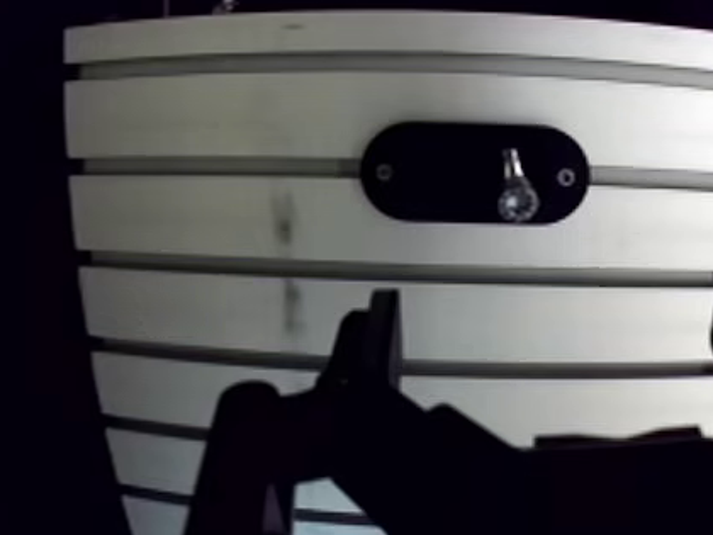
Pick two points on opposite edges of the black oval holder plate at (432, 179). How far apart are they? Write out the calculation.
Physical size ≈ 10.4 cm
Edge pixels: (360, 170), (589, 176)
Size in the image = √((589 − 360)² + (176 − 170)²) = 229 px
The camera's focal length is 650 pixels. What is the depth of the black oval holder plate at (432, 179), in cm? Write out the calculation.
Depth = focal length × physical size / size in the image = 650 × 10.4 / 229 = 29.5 cm
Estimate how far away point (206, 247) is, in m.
0.312
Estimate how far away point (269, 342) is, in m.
0.323
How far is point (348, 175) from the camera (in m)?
0.308
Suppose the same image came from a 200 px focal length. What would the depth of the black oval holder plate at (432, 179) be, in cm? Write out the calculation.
Depth = focal length × physical size / size in the image = 200 × 10.4 / 229 = 9.1 cm
